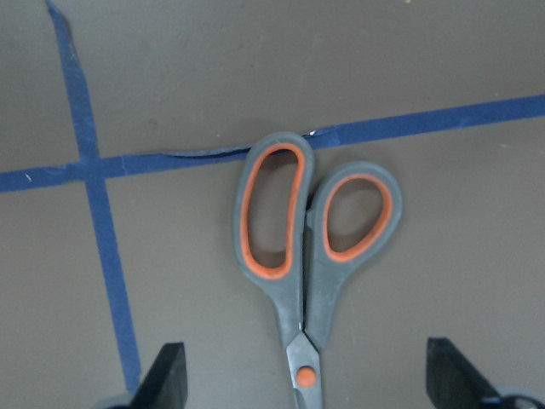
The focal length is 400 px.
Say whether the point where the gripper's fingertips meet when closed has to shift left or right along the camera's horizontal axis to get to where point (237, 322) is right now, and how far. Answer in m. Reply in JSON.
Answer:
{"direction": "left", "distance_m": 0.031}

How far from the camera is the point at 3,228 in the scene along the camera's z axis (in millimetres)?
195

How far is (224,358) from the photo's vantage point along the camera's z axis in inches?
8.04

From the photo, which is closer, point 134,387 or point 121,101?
point 121,101

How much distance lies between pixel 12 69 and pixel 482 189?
0.756 feet

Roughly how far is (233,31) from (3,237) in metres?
0.15

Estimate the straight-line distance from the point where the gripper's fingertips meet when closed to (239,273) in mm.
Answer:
53

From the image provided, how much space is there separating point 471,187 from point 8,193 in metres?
0.23

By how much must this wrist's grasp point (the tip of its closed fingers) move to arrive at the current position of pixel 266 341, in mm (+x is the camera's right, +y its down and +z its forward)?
(-16, 12, 43)

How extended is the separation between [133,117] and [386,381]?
184 millimetres

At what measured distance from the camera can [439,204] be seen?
7.59 inches

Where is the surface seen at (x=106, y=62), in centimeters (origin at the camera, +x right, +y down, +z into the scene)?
(-7.8, -6.7, 18.3)

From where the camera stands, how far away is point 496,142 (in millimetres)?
188

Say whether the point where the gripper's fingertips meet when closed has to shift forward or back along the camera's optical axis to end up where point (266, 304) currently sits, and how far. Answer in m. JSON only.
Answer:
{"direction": "forward", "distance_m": 0.040}

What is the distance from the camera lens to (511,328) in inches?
7.93

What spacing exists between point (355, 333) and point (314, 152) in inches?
3.71

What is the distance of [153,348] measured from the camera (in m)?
0.20

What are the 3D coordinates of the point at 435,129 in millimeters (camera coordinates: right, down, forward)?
(77, -36, 188)

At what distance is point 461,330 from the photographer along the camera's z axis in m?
0.20

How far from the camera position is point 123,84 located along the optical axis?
18.5cm

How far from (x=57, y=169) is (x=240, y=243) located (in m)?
0.10

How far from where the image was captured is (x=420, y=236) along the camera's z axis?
195 millimetres

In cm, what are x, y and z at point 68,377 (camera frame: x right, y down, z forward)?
(-10.7, 8.9, 20.6)

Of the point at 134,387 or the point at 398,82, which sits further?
the point at 134,387
